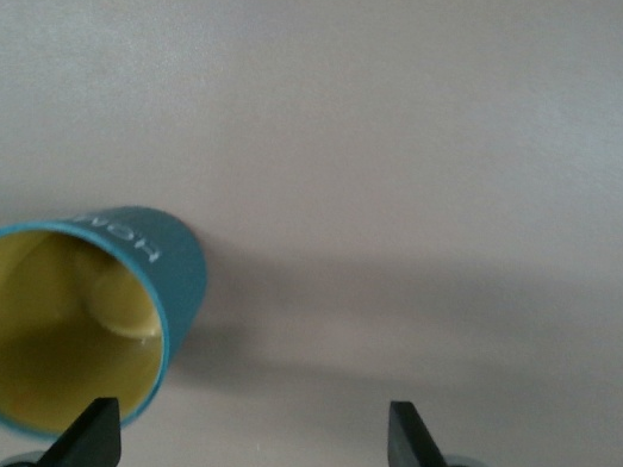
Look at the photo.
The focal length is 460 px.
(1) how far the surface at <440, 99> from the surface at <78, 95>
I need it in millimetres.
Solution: 188 millimetres
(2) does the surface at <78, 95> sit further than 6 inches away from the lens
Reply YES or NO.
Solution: YES
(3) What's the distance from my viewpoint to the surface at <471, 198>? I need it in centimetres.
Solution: 25.1 centimetres
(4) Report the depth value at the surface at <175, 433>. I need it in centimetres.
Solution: 26.5 centimetres
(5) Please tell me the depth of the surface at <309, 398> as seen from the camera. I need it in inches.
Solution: 10.4 inches
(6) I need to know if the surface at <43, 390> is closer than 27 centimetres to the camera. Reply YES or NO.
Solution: YES
